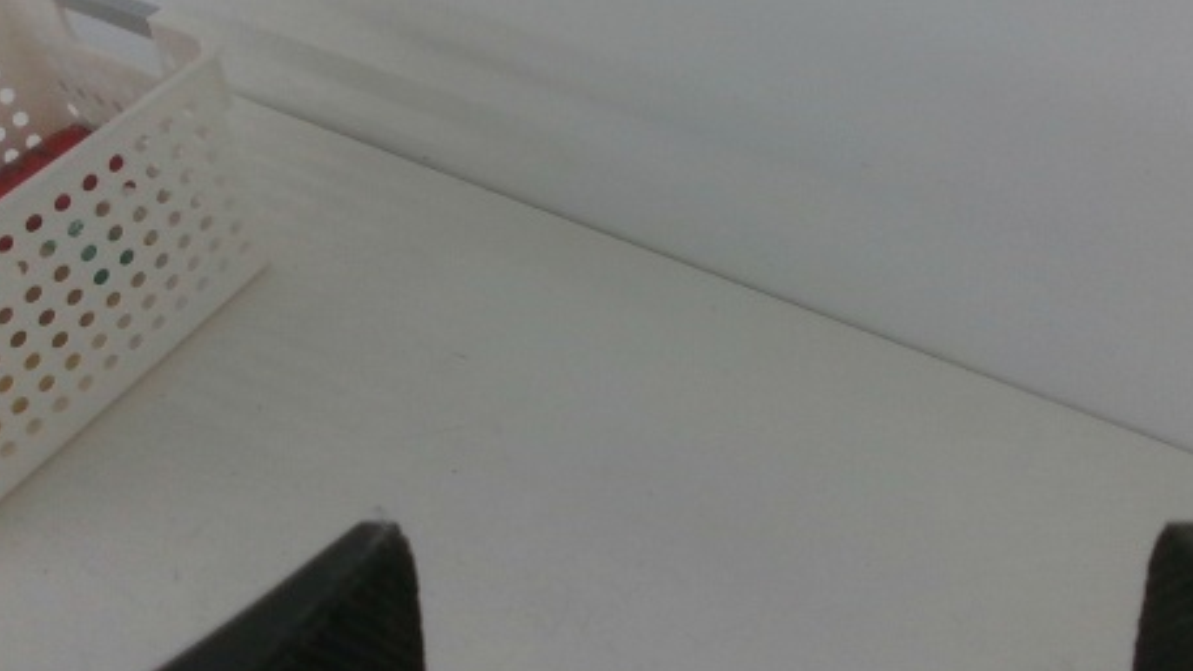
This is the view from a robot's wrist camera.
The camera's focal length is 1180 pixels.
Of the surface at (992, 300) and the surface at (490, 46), the surface at (490, 46) is higher.
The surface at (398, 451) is 0 cm above the tabletop.
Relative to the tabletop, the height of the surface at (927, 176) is 12 cm.
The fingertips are 36 cm off the tabletop.
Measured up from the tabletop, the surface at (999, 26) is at 20 cm.
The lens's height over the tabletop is 46 cm.
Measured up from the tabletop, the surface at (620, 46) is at 14 cm.
